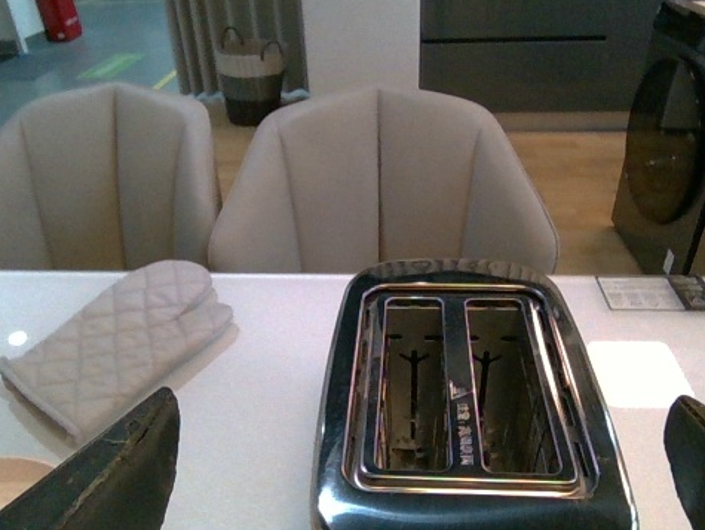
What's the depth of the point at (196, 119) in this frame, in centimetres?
91.6 centimetres
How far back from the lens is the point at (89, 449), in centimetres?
8.2 centimetres
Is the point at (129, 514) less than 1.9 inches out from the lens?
nope
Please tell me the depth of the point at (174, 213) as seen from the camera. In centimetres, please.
93.7 centimetres
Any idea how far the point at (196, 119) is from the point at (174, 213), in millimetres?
148 millimetres
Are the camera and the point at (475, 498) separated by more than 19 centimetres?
yep
